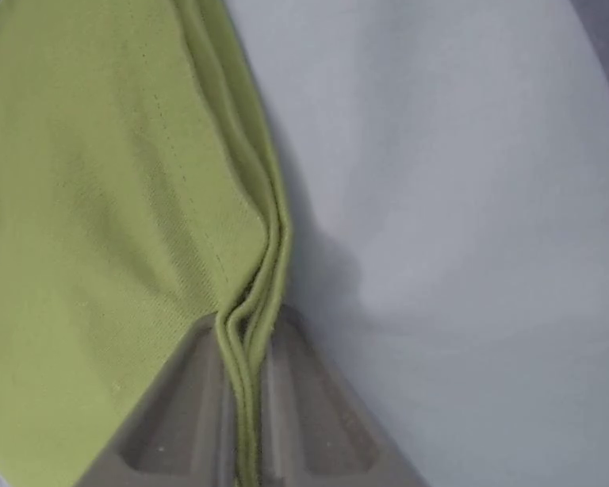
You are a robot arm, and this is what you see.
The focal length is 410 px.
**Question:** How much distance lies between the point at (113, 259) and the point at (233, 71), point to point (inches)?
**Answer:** 2.6 in.

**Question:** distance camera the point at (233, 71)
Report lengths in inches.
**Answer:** 3.2 in.

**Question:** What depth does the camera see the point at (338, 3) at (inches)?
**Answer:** 2.4 in.

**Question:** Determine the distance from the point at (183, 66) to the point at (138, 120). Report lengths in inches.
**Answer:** 0.9 in.

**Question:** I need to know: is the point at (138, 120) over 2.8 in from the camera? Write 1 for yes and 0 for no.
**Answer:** 1

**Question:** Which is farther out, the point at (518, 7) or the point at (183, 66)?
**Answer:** The point at (183, 66).

